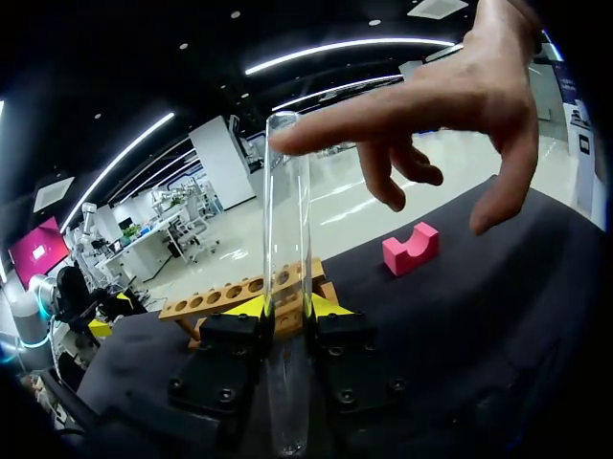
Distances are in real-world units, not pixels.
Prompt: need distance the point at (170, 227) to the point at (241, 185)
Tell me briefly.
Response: Somewhere around 2.23 m.

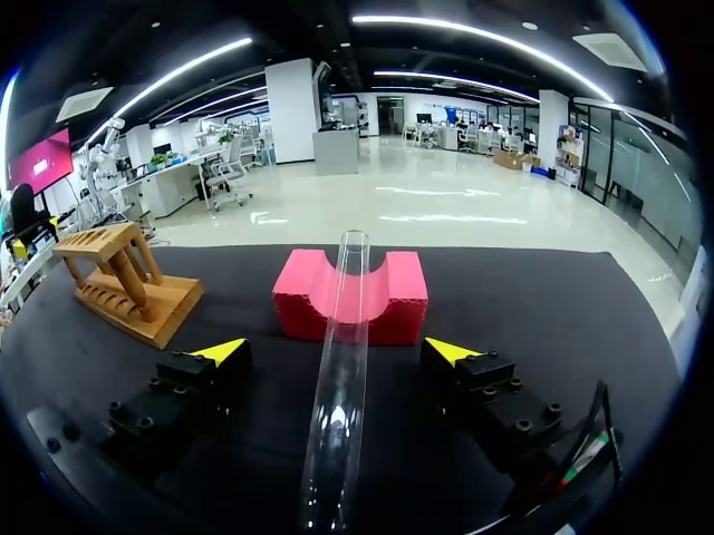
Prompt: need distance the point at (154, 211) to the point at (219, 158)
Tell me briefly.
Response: Somewhere around 1.40 m.

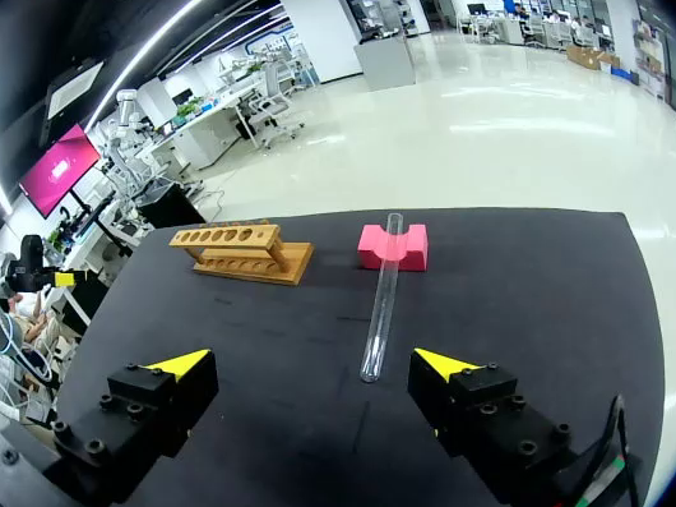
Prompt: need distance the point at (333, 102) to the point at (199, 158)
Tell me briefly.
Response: Somewhere around 2.15 m.

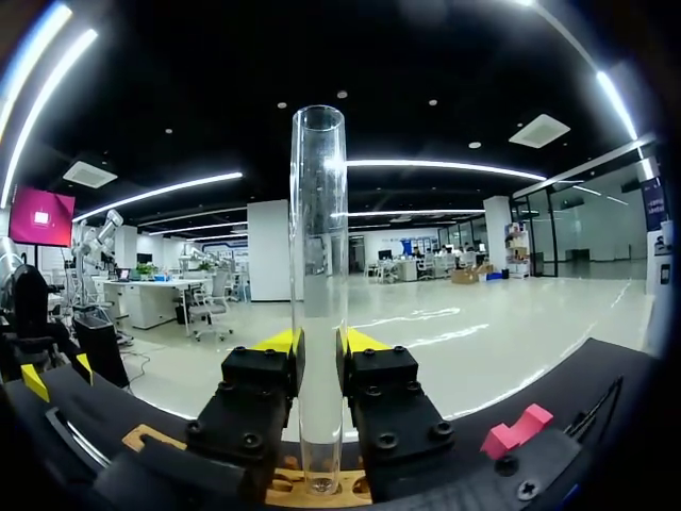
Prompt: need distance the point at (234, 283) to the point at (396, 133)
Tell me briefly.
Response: Somewhere around 4.62 m.

